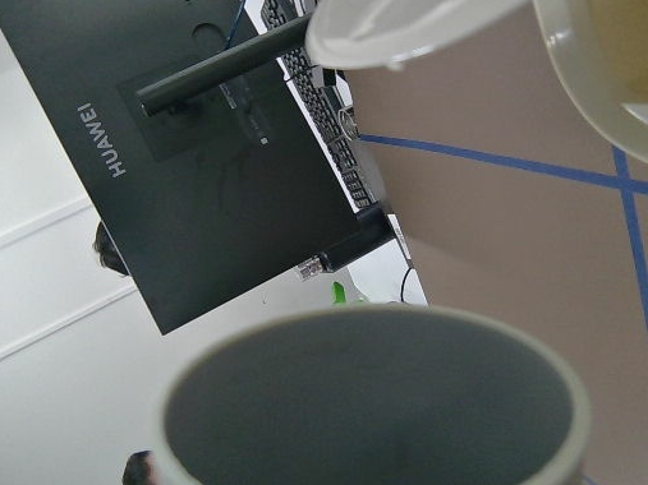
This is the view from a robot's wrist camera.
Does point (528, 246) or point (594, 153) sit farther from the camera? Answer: point (528, 246)
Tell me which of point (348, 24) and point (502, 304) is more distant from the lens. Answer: point (502, 304)
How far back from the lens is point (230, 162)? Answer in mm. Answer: 818
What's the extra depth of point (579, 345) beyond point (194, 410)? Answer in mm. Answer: 422
